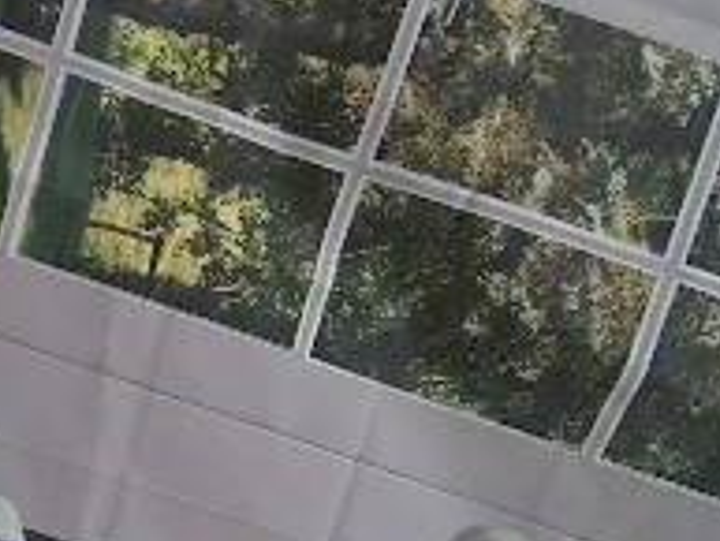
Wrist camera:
Distance of pixel column 498, row 423 from the lens? Roughly is fine.
~0.60 m.

If I'm looking through this camera, how far away is pixel column 434, row 315? Roughly is fine.
~0.59 m.

Would you say pixel column 281, row 255 sits under 1.2 m away from the camera? (Y/N)
Y.

Is the gap between the camera and pixel column 113, row 333 smaller than 0.3 m? (Y/N)
N.

